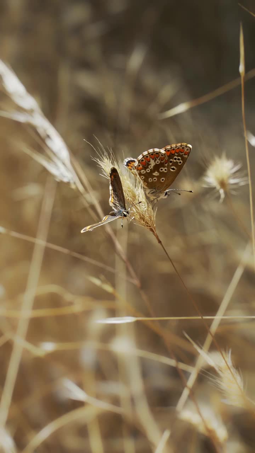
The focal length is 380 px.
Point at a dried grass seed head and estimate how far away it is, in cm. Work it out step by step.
Pixel: (227, 378)
Edges: (214, 351), (242, 407)
Span in pixels = √((242 − 214)² + (407 − 351)²) = 63 px
True span ≈ 1.4 cm
Depth = focal length × true span ÷ span in pixels = 380 × 1.4 ÷ 63 = 8.4 cm
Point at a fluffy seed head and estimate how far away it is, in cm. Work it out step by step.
Pixel: (224, 176)
Edges: (205, 171), (247, 181)
Span in pixels = √((247 − 205)² + (181 − 171)²) = 43 px
True span ≈ 1.1 cm
Depth = focal length × true span ÷ span in pixels = 380 × 1.1 ÷ 43 = 9.7 cm
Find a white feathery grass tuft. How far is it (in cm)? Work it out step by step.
Pixel: (130, 191)
Edges: (101, 145), (154, 229)
Span in pixels = √((154 − 101)² + (229 − 145)²) = 99 px
True span ≈ 2.0 cm
Depth = focal length × true span ÷ span in pixels = 380 × 2.0 ÷ 99 = 7.7 cm
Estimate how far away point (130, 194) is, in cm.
7.8
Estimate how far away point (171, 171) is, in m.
0.076
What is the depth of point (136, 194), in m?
0.078
